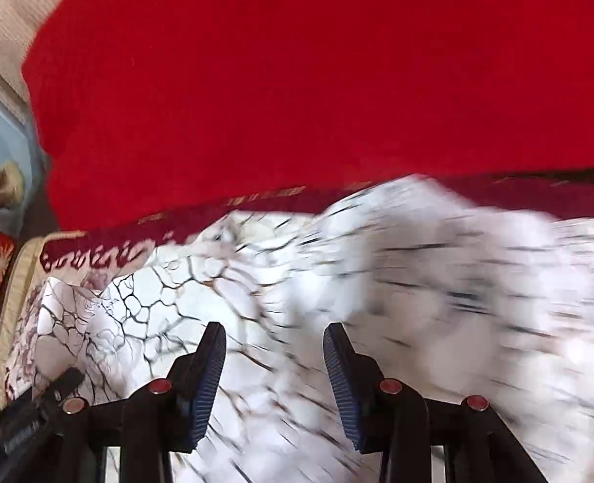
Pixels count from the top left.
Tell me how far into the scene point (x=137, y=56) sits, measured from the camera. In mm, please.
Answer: 330
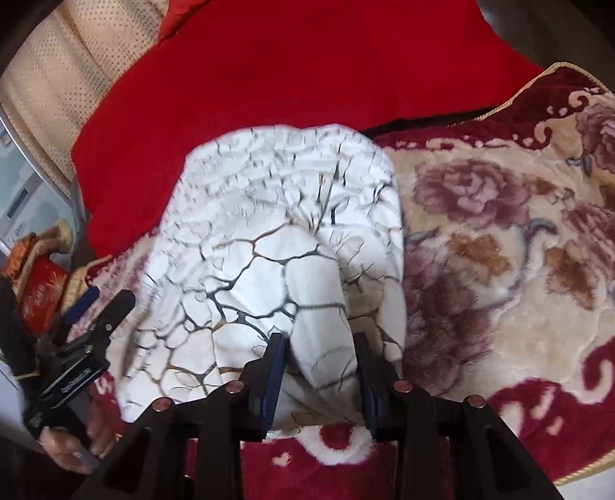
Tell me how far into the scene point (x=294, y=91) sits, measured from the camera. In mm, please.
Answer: 377
